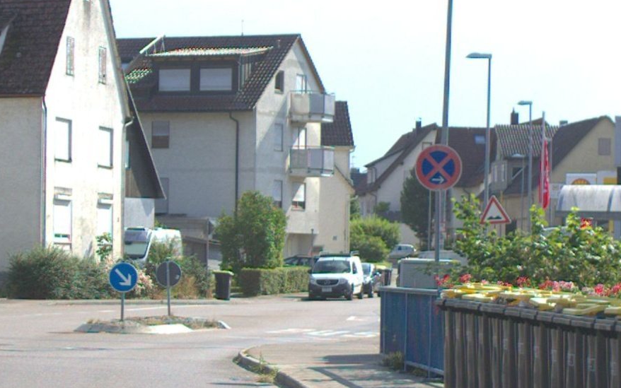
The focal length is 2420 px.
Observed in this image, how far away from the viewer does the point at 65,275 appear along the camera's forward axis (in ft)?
252

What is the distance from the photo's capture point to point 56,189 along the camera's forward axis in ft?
261

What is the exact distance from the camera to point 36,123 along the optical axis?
7965 centimetres

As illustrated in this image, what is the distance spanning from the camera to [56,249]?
77.6m
